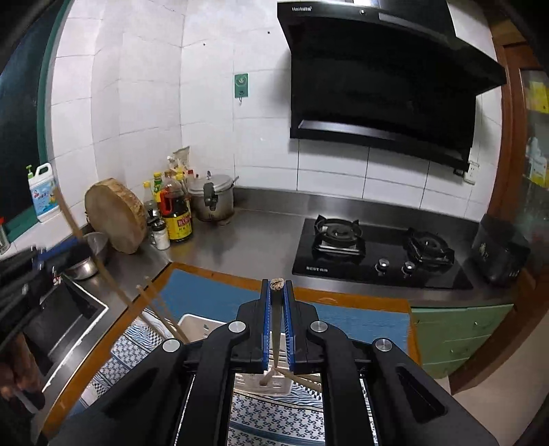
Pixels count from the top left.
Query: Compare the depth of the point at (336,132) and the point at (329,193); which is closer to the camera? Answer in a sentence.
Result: Comparing the point at (336,132) with the point at (329,193), the nearer to the camera is the point at (336,132).
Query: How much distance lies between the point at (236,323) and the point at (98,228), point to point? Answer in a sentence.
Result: A string stretched from the point at (236,323) to the point at (98,228) would measure 98.8cm.
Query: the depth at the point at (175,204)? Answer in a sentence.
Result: The point at (175,204) sits 76.5cm from the camera.
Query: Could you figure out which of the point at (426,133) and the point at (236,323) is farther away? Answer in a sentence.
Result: As for the point at (426,133) and the point at (236,323), the farther away is the point at (426,133).
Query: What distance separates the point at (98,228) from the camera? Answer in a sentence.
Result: From the viewpoint of this photo, the point at (98,228) is 70.3cm away.
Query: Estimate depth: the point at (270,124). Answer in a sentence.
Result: The picture puts the point at (270,124) at a depth of 90.0cm.
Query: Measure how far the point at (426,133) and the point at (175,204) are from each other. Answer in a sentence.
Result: Taking depth into account, the point at (426,133) and the point at (175,204) are 109.9cm apart.
